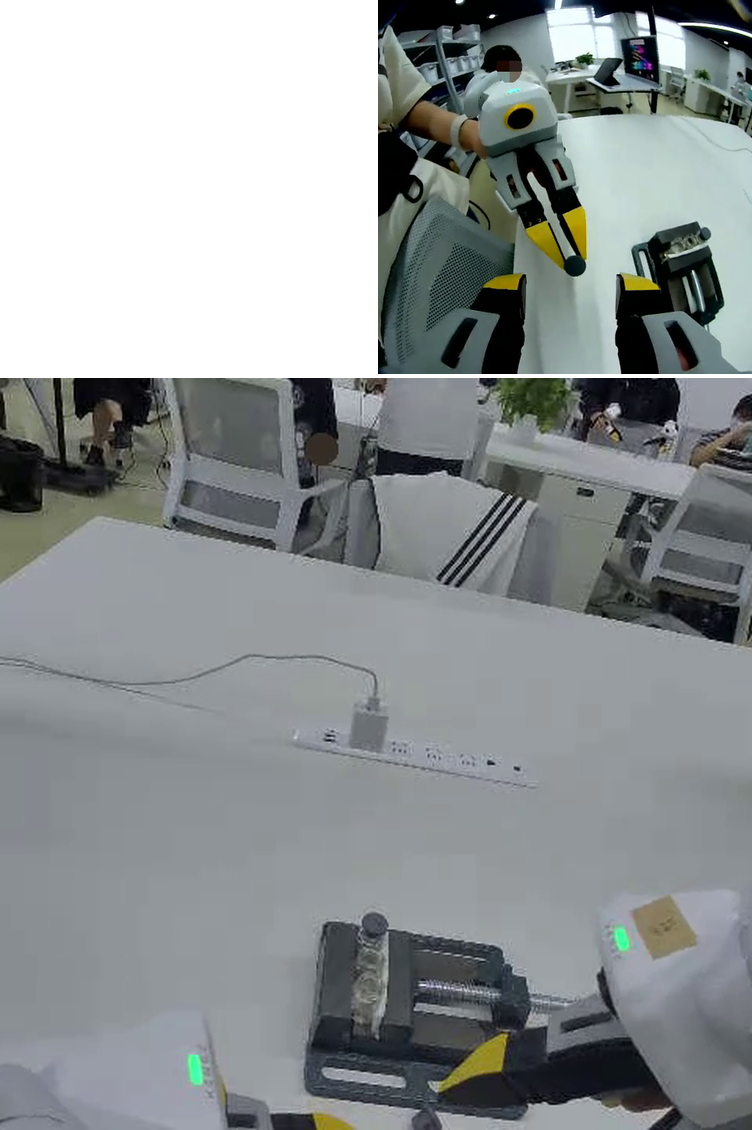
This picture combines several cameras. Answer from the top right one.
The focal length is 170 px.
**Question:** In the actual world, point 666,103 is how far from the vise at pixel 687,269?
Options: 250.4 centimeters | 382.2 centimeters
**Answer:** 382.2 centimeters

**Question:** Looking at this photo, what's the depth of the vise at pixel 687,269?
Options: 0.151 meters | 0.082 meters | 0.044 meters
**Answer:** 0.151 meters

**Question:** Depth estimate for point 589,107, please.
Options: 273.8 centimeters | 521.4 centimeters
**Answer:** 273.8 centimeters

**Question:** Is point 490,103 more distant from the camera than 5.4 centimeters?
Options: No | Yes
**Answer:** Yes

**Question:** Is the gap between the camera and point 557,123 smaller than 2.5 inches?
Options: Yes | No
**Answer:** No

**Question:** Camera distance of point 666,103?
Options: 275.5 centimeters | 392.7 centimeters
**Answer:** 275.5 centimeters

